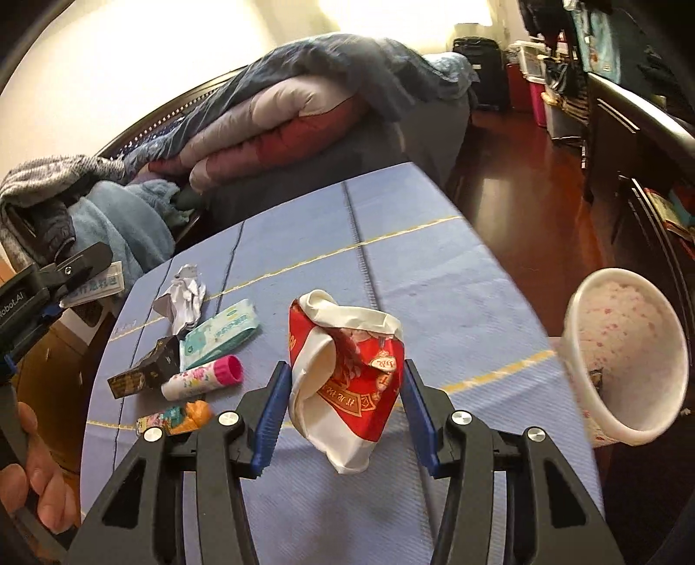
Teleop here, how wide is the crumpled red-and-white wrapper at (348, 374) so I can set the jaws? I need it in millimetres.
44 mm
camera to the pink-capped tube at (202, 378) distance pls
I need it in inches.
7.4 in
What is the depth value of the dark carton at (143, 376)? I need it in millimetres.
190 mm
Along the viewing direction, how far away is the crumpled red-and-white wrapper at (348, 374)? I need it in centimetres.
10.4 cm
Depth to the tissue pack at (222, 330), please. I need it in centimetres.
22.4 cm
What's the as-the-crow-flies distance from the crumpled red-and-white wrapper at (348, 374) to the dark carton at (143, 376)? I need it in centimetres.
21.3 cm
